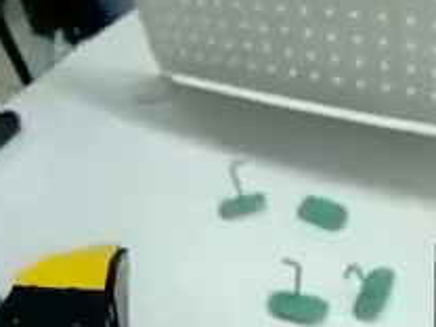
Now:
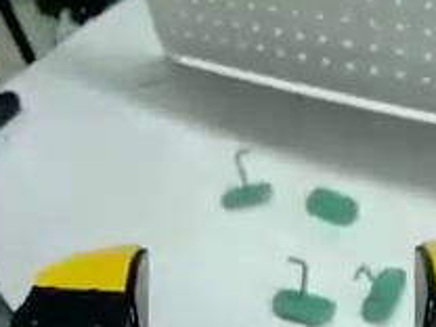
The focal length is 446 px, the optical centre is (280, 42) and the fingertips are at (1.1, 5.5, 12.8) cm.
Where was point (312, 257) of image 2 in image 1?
[305, 260]
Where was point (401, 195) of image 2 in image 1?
[389, 201]
